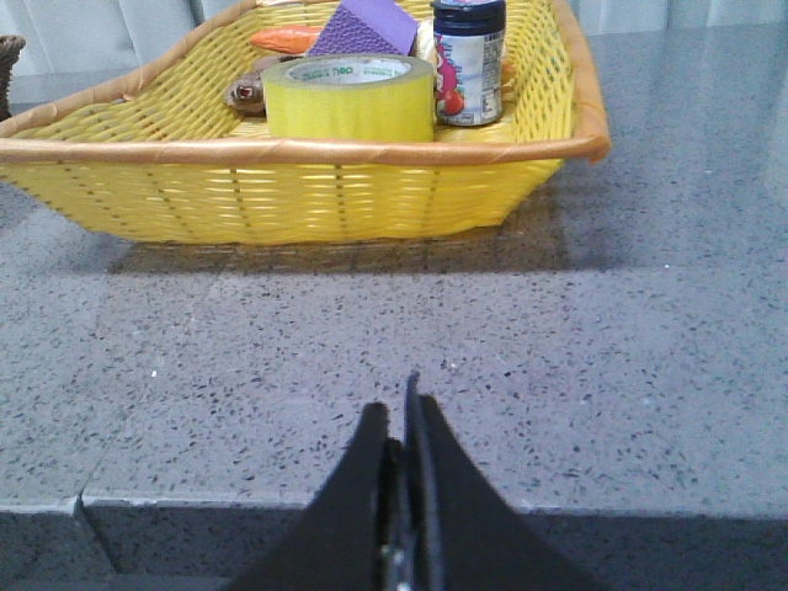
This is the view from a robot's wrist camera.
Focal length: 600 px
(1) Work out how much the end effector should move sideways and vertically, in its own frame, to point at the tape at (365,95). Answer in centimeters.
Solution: 2 to the left and 5 up
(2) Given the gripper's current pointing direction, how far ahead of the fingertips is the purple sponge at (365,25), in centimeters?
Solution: 38
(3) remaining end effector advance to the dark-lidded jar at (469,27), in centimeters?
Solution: 33
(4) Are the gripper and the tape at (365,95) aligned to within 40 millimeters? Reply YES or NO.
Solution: NO
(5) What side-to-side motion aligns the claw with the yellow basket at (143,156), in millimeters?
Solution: 110 to the left
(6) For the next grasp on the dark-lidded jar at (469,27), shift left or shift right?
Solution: right
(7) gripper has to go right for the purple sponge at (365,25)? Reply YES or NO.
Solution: NO
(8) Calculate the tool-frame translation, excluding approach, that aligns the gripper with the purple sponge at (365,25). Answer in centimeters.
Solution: 2 to the left and 9 up
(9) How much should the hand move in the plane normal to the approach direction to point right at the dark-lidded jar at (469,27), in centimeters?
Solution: 5 to the right and 9 up
